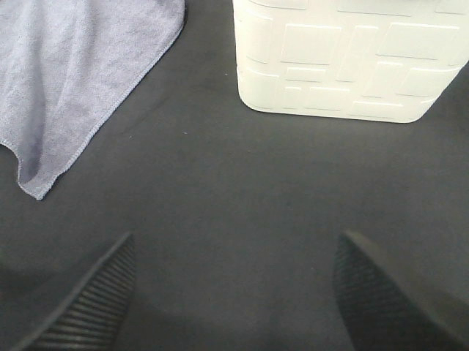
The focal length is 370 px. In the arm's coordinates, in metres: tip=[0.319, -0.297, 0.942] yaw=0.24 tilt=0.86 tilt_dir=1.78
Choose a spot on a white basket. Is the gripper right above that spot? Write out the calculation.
White basket: pixel (375, 60)
Going straight down, the gripper lands at: (220, 321)
Gap right in the image: about 0.137 m
Gap up in the image: about 0.212 m
Image right, in the arm's axes = (cos(yaw), sin(yaw)) = (cos(0.24), sin(0.24)) = (0.971, 0.238)
Image up, in the arm's axes = (-sin(yaw), cos(yaw)) = (-0.238, 0.971)
Move = gap right * image right + gap up * image up = 0.137 * (0.971, 0.238) + 0.212 * (-0.238, 0.971) = (0.083, 0.238) m
Goal = tip + move = (0.319, -0.297) + (0.083, 0.238) = (0.402, -0.059) m
Length of the move = sqrt(0.083^2 + 0.238^2) = 0.252 m
Lined up (within 0.02 m)? 0.252 >= 0.02, so no
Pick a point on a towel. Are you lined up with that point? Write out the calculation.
Towel: pixel (75, 55)
Going straight down, the gripper lands at: (220, 321)
Gap right in the image: about -0.187 m
Gap up in the image: about 0.318 m
Image right, in the arm's axes = (cos(yaw), sin(yaw)) = (cos(0.24), sin(0.24)) = (0.971, 0.238)
Image up, in the arm's axes = (-sin(yaw), cos(yaw)) = (-0.238, 0.971)
Move = gap right * image right + gap up * image up = -0.187 * (0.971, 0.238) + 0.318 * (-0.238, 0.971) = (-0.257, 0.264) m
Goal = tip + move = (0.319, -0.297) + (-0.257, 0.264) = (0.062, -0.033) m
Length of the move = sqrt((-0.257)^2 + 0.264^2) = 0.368 m
Lined up (within 0.02 m)? 0.368 >= 0.02, so no
